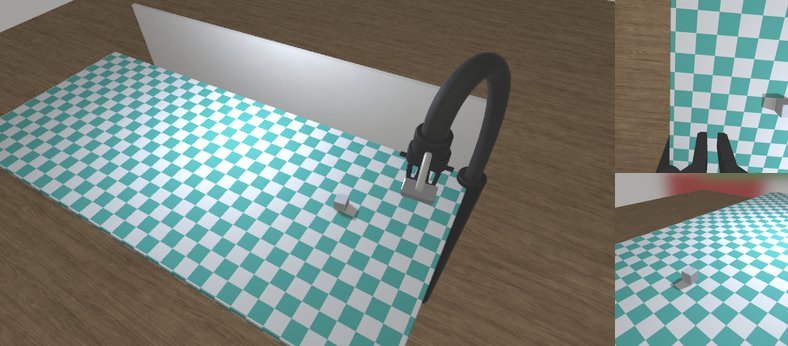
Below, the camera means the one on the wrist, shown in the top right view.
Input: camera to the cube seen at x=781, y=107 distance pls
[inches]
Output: approx. 14.7in
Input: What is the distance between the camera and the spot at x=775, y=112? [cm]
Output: approx. 40.7cm
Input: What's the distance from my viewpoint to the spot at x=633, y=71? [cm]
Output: approx. 129.0cm
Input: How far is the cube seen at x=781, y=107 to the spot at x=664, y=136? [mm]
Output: approx. 1369mm
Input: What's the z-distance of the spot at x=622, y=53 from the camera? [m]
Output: approx. 1.241m
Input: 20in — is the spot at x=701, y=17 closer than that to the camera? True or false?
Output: true
